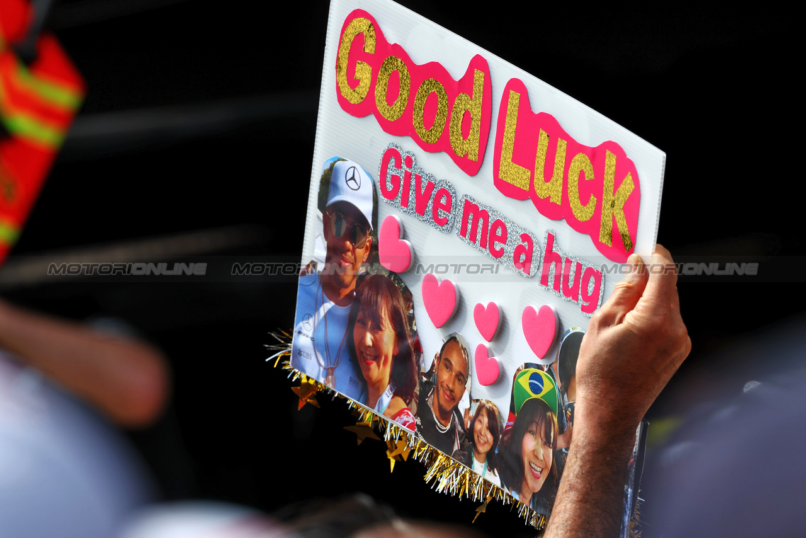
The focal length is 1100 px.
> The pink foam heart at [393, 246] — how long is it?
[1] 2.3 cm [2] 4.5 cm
2
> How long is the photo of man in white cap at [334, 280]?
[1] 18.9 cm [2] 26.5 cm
1
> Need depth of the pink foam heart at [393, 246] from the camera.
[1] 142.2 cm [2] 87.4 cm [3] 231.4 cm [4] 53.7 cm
2
